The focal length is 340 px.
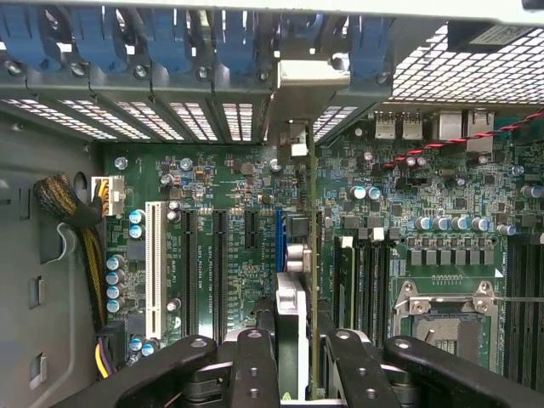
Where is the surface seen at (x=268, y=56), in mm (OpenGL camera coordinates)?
(-1, 50, -111)

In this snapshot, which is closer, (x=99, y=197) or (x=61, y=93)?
(x=61, y=93)

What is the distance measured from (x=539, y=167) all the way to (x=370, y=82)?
0.20 metres

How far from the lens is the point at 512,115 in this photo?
20.8 cm

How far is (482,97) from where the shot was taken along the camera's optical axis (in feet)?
0.60

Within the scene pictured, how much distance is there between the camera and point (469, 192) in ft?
0.76

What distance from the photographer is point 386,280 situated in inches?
8.90

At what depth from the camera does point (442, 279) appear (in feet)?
0.76

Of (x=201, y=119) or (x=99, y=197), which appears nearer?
(x=201, y=119)

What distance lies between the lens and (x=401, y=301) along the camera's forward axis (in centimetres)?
22.9

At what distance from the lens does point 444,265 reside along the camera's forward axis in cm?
23.1

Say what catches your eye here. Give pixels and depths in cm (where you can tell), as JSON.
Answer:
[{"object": "CPU socket", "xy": [446, 319], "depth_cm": 23.0}, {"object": "gpu", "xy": [300, 298]}]

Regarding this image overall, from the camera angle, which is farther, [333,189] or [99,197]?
[333,189]

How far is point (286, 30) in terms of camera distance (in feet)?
0.34

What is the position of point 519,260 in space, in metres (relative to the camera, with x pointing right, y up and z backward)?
(0.174, -0.037, -0.232)

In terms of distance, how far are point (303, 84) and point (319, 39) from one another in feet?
0.06

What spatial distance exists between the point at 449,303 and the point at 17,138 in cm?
26.8

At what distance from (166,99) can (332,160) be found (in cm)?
13.1
